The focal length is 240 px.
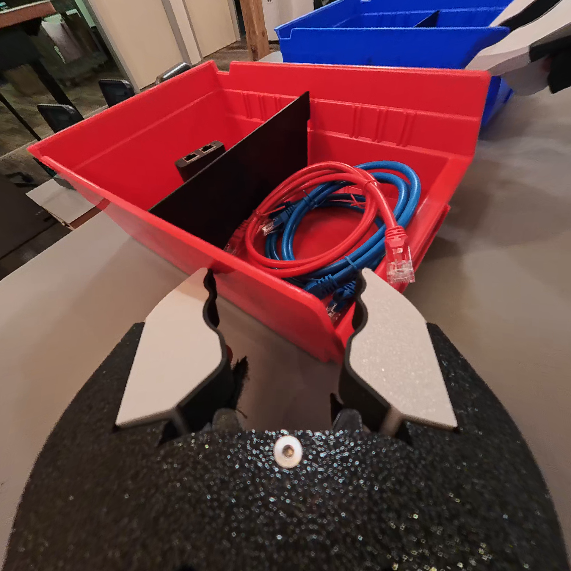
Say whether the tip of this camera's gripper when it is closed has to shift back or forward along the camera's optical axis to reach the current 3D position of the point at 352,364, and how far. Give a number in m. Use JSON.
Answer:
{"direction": "back", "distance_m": 0.071}

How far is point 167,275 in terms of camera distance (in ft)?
0.772

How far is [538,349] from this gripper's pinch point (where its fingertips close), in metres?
0.169

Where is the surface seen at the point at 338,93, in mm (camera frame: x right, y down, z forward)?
(48, -173, 216)

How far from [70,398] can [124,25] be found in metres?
4.456

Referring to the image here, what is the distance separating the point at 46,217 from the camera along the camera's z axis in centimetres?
35.1

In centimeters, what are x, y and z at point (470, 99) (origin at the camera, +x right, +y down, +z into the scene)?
(13.0, -13.0, 16.8)

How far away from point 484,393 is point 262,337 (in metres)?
0.140

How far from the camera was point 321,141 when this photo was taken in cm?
25.0

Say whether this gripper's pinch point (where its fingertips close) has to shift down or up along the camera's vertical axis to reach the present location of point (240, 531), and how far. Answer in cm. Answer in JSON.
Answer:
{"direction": "down", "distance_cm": 5.0}

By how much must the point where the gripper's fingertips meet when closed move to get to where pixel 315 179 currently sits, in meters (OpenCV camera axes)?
(0.026, -0.086, 0.072)

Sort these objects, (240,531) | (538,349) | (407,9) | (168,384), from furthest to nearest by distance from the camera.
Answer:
1. (407,9)
2. (538,349)
3. (168,384)
4. (240,531)

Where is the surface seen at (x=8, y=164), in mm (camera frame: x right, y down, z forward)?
(-2683, -1175, 2322)

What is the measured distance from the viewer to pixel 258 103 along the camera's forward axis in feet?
0.873

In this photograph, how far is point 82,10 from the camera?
8.794ft

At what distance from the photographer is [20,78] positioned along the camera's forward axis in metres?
3.365

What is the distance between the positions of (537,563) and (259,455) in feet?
0.162

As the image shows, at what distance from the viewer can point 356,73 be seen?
0.651ft

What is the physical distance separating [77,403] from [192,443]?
0.036m

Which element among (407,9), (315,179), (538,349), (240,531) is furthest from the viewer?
(407,9)

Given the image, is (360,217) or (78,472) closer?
(78,472)

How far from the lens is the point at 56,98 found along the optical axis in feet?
4.359

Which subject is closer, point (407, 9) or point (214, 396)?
point (214, 396)

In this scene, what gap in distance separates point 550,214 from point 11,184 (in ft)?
2.035

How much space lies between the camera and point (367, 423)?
0.070 metres

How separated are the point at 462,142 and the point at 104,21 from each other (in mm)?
4342

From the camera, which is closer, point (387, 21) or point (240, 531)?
point (240, 531)
